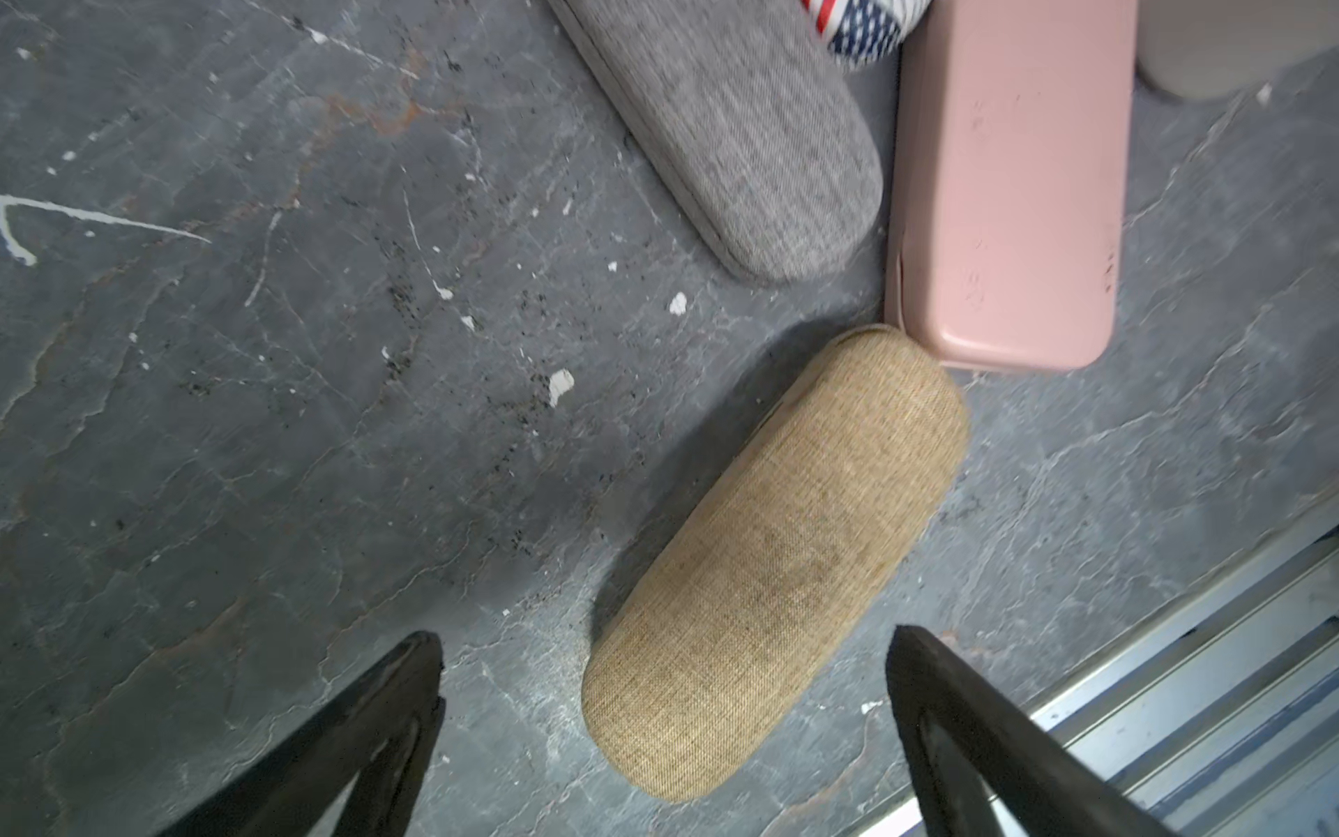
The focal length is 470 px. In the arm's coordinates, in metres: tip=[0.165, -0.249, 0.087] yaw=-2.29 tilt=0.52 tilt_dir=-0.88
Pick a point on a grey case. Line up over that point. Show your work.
Grey case: at (754, 137)
Spot straight below the gripper: (653, 580)
Error right in the picture ≈ 0.030 m
Error up in the picture ≈ 0.128 m
Picture right, in the arm's axes = (cos(yaw), sin(yaw)) = (cos(-2.29), sin(-2.29)) = (-0.659, -0.752)
Picture up, in the arm's axes = (-sin(yaw), cos(yaw)) = (0.752, -0.659)
Move = error right × picture right + error up × picture up = 0.030 × (-0.659, -0.752) + 0.128 × (0.752, -0.659) = (0.076, -0.107) m
Goal = tip + move = (0.165, -0.249) + (0.076, -0.107) = (0.241, -0.356) m
Length of the move = √(0.076² + (-0.107)²) = 0.131 m
Already lined up (within 0.02 m)? 0.131 ≥ 0.02, so no
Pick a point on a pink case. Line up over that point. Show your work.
Pink case: at (1008, 189)
Spot straight below the gripper: (653, 580)
Error right in the picture ≈ 0.118 m
Error up in the picture ≈ 0.118 m
Picture right, in the arm's axes = (cos(yaw), sin(yaw)) = (cos(-2.29), sin(-2.29)) = (-0.659, -0.752)
Picture up, in the arm's axes = (-sin(yaw), cos(yaw)) = (0.752, -0.659)
Move = error right × picture right + error up × picture up = 0.118 × (-0.659, -0.752) + 0.118 × (0.752, -0.659) = (0.011, -0.166) m
Goal = tip + move = (0.165, -0.249) + (0.011, -0.166) = (0.176, -0.415) m
Length of the move = √(0.011² + (-0.166)²) = 0.166 m
Already lined up (within 0.02 m)? 0.166 ≥ 0.02, so no
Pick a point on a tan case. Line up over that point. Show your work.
Tan case: at (776, 564)
Spot straight below the gripper: (653, 580)
Error right in the picture ≈ 0.037 m
Error up in the picture ≈ 0.006 m
Picture right, in the arm's axes = (cos(yaw), sin(yaw)) = (cos(-2.29), sin(-2.29)) = (-0.659, -0.752)
Picture up, in the arm's axes = (-sin(yaw), cos(yaw)) = (0.752, -0.659)
Move = error right × picture right + error up × picture up = 0.037 × (-0.659, -0.752) + 0.006 × (0.752, -0.659) = (-0.020, -0.032) m
Goal = tip + move = (0.165, -0.249) + (-0.020, -0.032) = (0.145, -0.281) m
Length of the move = √((-0.020)² + (-0.032)²) = 0.038 m
Already lined up (within 0.02 m)? 0.038 ≥ 0.02, so no
